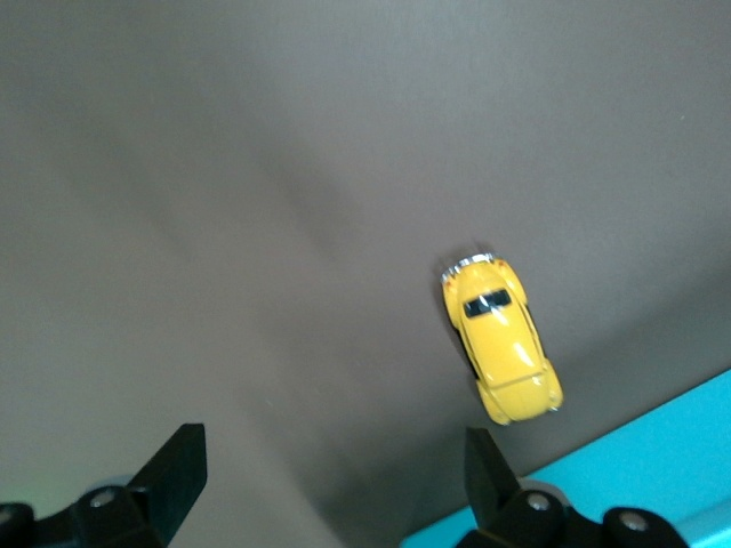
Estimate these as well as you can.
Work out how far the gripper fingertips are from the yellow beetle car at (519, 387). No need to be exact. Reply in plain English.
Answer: 14cm from the fingertips.
